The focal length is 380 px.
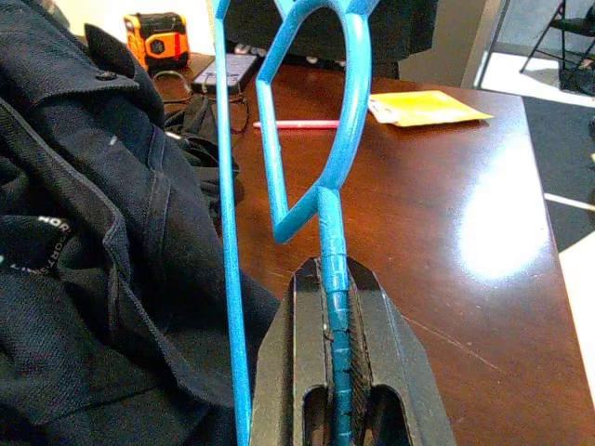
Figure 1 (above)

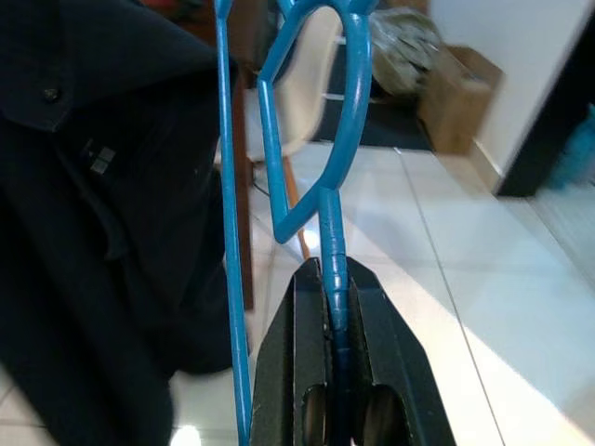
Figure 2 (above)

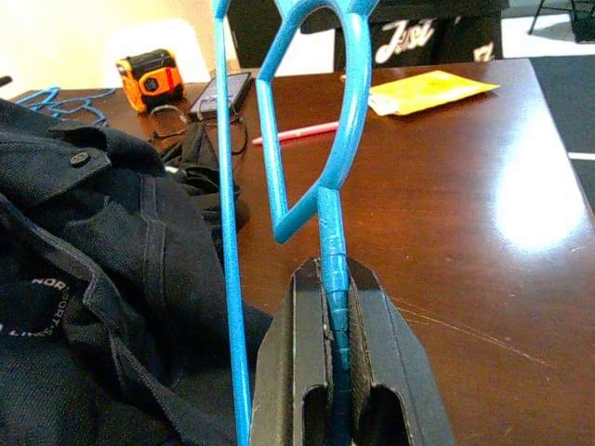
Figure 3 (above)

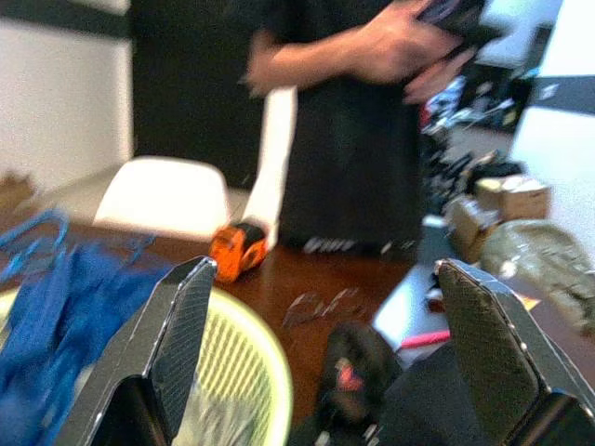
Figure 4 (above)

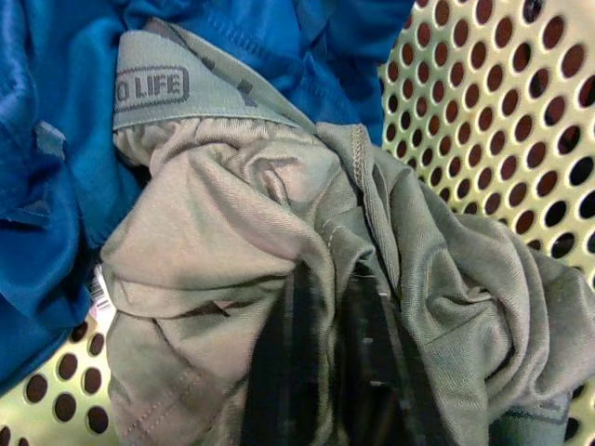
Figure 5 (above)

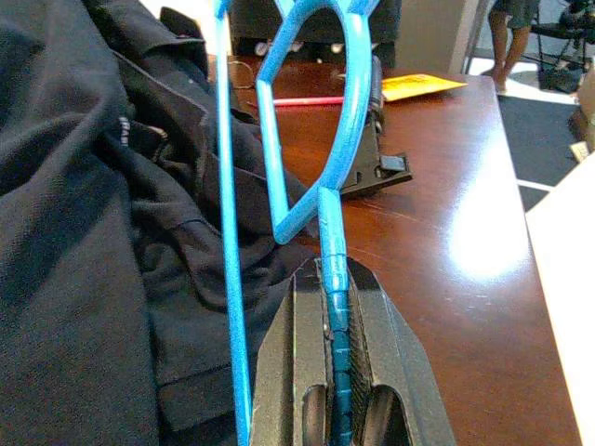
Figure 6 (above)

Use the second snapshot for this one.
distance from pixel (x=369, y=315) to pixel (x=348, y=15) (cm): 7.4
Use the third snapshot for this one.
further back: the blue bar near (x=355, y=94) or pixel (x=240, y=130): pixel (x=240, y=130)
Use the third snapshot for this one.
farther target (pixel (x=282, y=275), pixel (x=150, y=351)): pixel (x=282, y=275)
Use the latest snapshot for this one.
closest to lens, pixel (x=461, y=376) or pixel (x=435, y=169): pixel (x=461, y=376)
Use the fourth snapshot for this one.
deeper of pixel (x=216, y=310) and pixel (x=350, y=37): pixel (x=350, y=37)
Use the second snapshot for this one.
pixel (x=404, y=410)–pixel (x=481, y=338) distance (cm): 107.9
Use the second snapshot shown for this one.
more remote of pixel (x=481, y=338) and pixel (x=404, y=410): pixel (x=481, y=338)
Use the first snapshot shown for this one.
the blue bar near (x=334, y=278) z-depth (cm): 9.2
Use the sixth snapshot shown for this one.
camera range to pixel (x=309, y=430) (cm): 6.4
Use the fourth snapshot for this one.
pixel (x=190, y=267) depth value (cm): 9.8
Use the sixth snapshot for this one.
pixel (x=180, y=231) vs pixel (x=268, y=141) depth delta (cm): 3.9
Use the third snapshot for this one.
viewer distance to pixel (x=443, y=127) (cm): 42.2
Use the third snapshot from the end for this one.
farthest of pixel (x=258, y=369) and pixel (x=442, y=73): pixel (x=442, y=73)
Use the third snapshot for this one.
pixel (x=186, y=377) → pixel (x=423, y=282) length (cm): 16.1
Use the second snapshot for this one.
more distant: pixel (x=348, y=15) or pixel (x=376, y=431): pixel (x=348, y=15)
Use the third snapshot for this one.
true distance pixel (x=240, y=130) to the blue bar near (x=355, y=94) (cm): 42.0
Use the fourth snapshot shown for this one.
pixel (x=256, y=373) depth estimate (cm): 33.6
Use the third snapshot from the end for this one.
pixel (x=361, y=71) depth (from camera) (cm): 54.5
